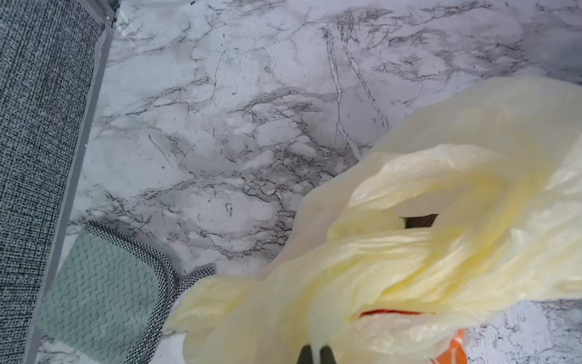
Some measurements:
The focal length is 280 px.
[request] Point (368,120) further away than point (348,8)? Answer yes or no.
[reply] No.
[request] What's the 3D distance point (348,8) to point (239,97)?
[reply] 20.2 centimetres.
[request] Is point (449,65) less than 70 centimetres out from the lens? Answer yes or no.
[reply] Yes.
